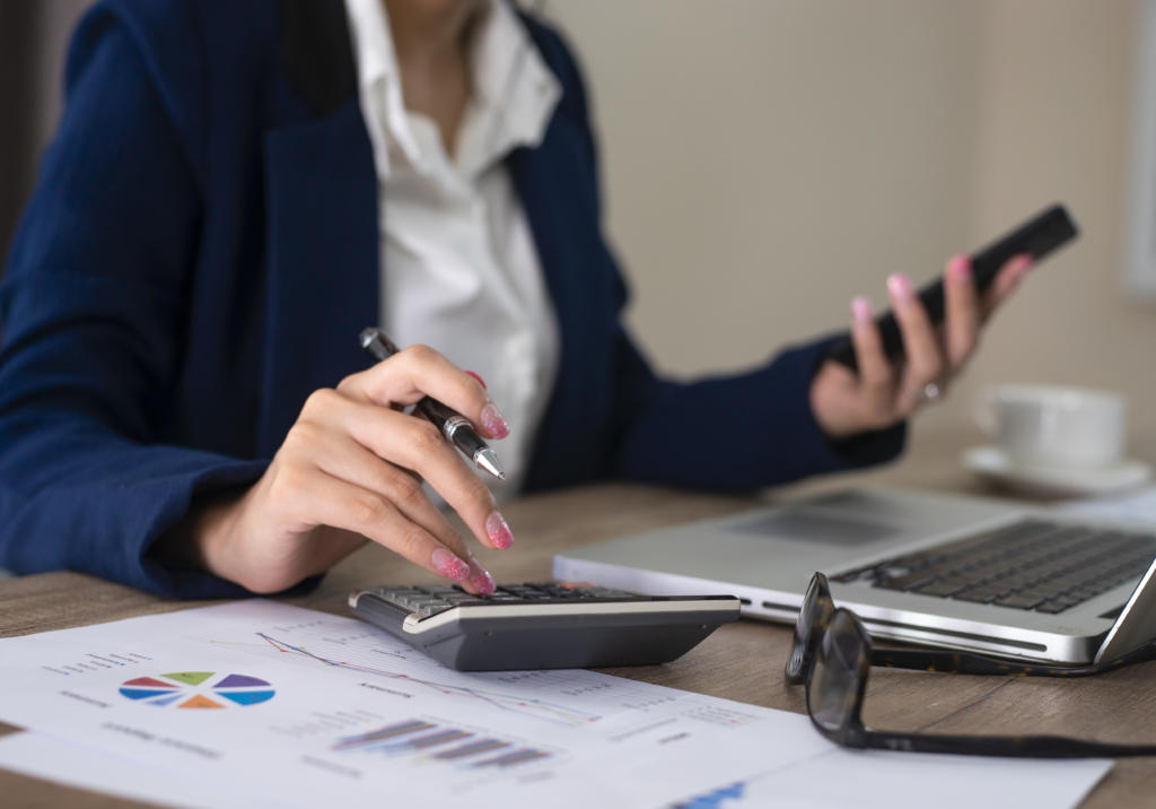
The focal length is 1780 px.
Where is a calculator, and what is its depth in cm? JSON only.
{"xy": [543, 624], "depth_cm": 70.9}
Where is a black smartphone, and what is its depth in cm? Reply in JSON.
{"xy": [982, 275], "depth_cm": 107.2}
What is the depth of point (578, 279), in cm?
126.2
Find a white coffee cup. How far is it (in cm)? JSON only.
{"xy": [1054, 425], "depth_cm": 133.3}
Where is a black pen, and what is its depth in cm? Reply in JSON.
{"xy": [440, 412], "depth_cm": 79.1}
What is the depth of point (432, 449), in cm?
76.7
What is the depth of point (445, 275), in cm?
116.6
